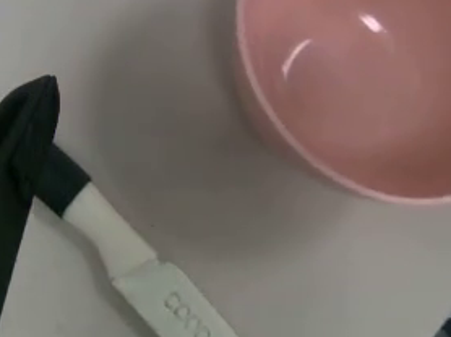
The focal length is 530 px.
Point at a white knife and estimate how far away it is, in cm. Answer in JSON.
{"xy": [154, 285], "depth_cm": 24.8}
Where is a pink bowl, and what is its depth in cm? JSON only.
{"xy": [378, 5], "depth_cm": 29.5}
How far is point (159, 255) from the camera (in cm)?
26.2
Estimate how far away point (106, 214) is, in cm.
25.1
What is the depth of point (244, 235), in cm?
27.3
